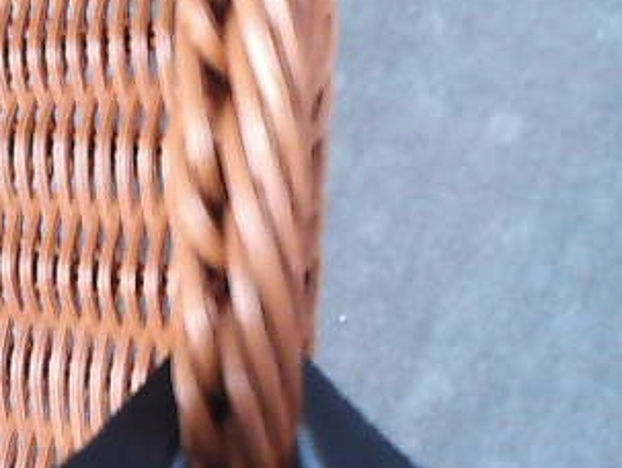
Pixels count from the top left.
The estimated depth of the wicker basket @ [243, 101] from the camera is 9.7 cm.
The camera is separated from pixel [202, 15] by 9.8 cm.
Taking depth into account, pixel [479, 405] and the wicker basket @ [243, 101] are 21.6 cm apart.
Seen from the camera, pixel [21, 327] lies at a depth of 19.3 cm.
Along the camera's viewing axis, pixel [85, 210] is 18.5 cm out.
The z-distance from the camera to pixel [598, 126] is 30.1 cm.
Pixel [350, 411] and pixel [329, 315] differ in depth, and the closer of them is pixel [350, 411].
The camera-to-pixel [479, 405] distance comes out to 29.4 cm.
